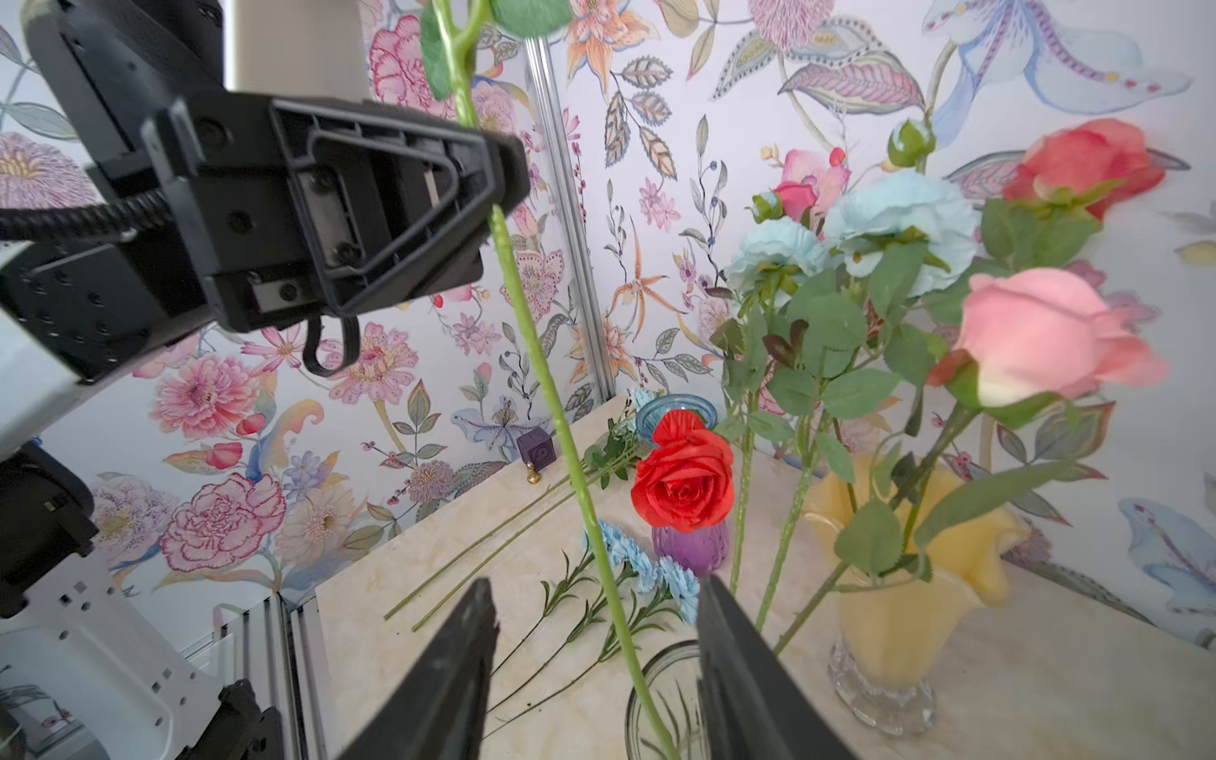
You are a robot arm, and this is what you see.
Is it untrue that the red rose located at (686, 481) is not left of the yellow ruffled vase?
Yes.
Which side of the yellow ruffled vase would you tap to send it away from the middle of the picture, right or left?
Left.
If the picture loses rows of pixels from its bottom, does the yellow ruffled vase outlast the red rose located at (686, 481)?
No.
